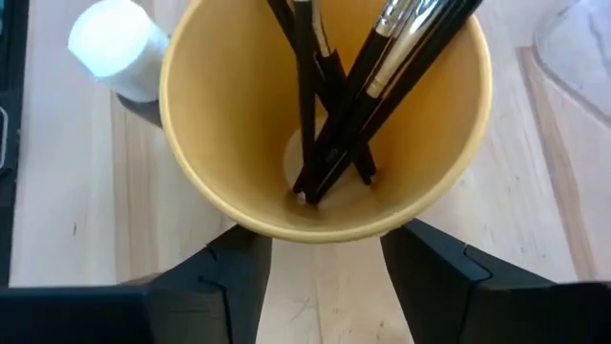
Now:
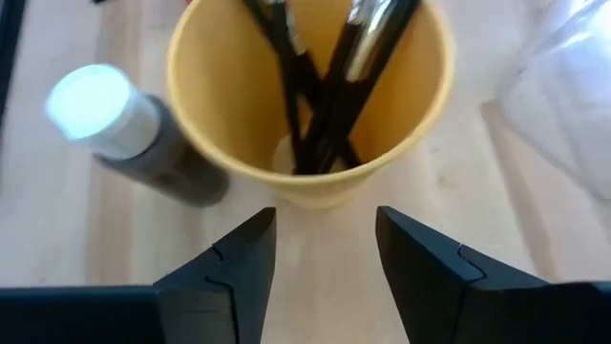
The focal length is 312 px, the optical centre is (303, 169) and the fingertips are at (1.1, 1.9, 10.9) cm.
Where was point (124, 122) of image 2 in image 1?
[144, 63]
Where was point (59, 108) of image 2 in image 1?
[80, 45]
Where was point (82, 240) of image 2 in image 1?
[109, 193]
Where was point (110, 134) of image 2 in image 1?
[130, 74]
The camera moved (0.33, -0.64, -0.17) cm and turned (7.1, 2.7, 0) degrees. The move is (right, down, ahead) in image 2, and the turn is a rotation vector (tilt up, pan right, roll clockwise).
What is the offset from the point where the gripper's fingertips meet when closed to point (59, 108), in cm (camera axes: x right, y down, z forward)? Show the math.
In image 1: (80, 45)
Lens distortion: small
With the camera's turn undone = (80, 45) rotated by (-7.1, -2.7, 0) degrees = (67, 84)
Disparity in y = 84 − 108 = -24 px
Pixels from centre = 84 − 169 = -85 px
Depth = (focal length × move down − pixels from centre × move ahead) / disparity = (312 × (-0.64) − (-85) × (-0.17)) / (-24) = (-199.68 − 14.45) / (-24) = -214.13 / (-24) = 8.9 cm
Right of the camera = (x − centre x) × depth / focal length = (59 − 303) × 8.9 / 312 = -7.0 cm
Down from the camera = (y − centre y) × depth / focal length = (108 − 169) × 8.9 / 312 = -1.7 cm
Offset = (right, down, depth) − fingertips = (-7.0, -1.7, 8.9) − (1.1, 1.9, 10.9) = (-8.1, -3.6, -2.0) cm
If I closed now, would that point be between the fingertips? no
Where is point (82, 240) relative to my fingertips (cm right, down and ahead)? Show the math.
In image 1: (109, 193)
Lens distortion: small
With the camera's turn undone = (109, 193) rotated by (-7.1, -2.7, 0) degrees = (84, 234)
Disparity in y = 234 − 240 = -6 px, too small to triangulate
Estimated depth ≈ 18.2 cm
Right of the camera = (x − centre x) × depth / focal length = (82 − 303) × 18.2 / 312 = -12.9 cm
Down from the camera = (y − centre y) × depth / focal length = (240 − 169) × 18.2 / 312 = 4.1 cm
Offset = (right, down, depth) − fingertips = (-12.9, 4.1, 18.2) − (1.1, 1.9, 10.9) = (-14.0, 2.2, 7.3) cm
If I closed now, would that point be between the fingertips? no
